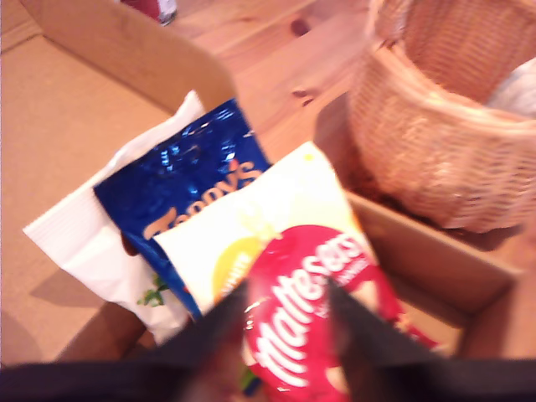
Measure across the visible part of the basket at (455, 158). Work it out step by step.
Physical size ~ 12.9 cm
Edges: (349, 116), (517, 116)
Size in pixels = 517 - 349 = 168 px
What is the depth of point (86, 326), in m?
0.211
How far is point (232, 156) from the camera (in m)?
0.245
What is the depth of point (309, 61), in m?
0.469
